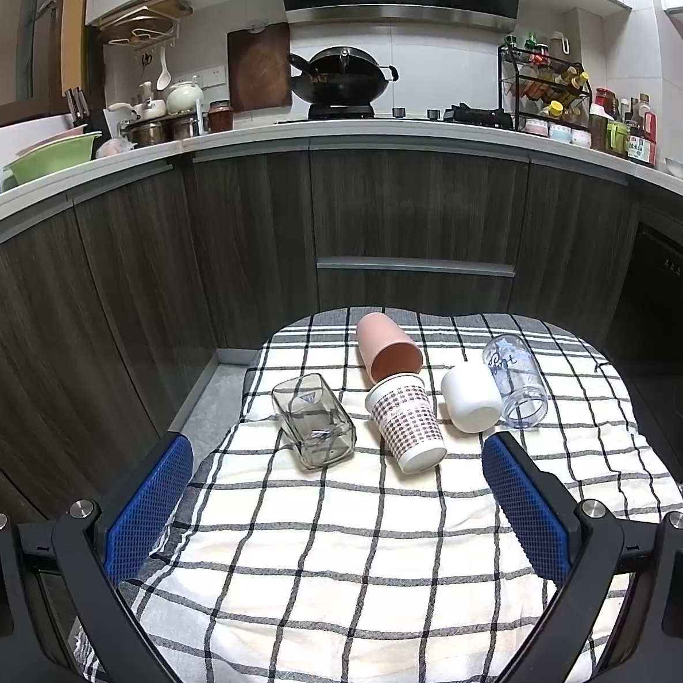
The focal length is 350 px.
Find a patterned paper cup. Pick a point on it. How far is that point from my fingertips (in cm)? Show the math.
Where the fingertips would meet: at (336, 426), depth ≈ 13.1 cm
Patterned paper cup: at (400, 407), depth ≈ 35.6 cm
Ahead = object depth - fingertip depth = 35.6 - 13.1 = 22.5 cm
Right of the fingertips ≈ 6.5 cm
Down from the fingertips ≈ 4.0 cm
Total distance = √(ahead² + right² + down²) = √(22.5² + 6.5² + 4.0²) = 23.8 cm
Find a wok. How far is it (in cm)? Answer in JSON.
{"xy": [342, 75], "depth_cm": 82.1}
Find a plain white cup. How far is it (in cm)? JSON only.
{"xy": [470, 389], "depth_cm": 37.5}
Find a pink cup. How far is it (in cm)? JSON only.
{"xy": [387, 350], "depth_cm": 43.6}
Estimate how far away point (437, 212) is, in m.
0.88
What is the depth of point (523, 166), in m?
0.77
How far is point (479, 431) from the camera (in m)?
0.39
